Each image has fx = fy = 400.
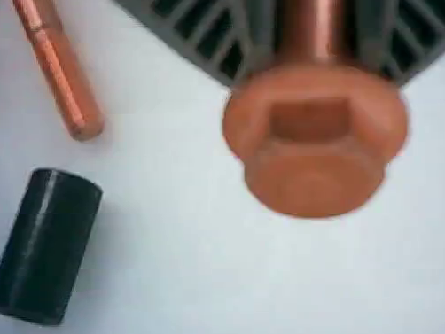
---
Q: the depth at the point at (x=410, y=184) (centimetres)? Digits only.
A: 22.4
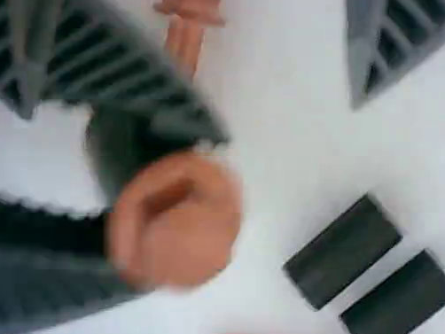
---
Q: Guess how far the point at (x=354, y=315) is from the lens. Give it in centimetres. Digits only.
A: 23.4
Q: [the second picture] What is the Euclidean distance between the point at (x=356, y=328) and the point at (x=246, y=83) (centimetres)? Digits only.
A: 17.9
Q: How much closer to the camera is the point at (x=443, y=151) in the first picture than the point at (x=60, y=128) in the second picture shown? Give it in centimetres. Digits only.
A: 8.3
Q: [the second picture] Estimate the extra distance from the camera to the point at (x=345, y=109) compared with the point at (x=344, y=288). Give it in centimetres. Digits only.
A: 4.0
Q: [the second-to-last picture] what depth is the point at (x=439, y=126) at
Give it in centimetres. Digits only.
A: 21.7
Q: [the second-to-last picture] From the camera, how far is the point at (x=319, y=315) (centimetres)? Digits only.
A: 24.3
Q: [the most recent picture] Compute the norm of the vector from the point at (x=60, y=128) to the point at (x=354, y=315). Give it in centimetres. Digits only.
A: 24.2
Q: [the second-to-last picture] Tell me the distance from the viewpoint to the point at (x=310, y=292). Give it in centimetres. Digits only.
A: 24.0
